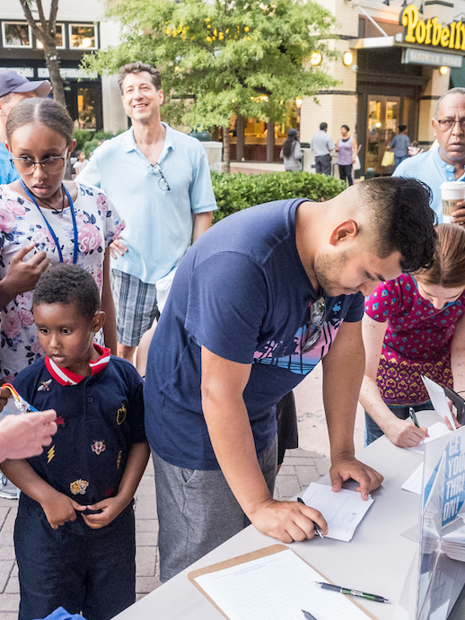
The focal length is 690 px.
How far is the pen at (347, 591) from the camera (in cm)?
158.2
